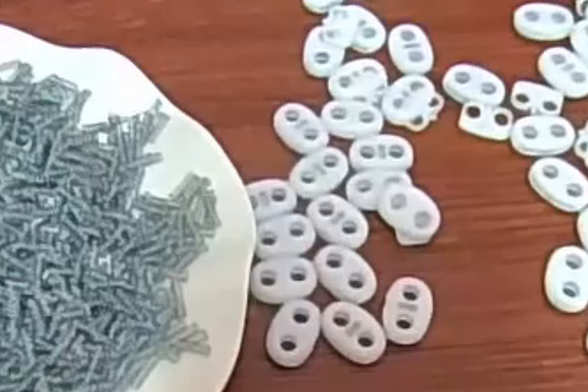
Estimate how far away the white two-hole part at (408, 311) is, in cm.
32.4
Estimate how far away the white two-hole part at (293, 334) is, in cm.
32.2
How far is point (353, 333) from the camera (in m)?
0.320
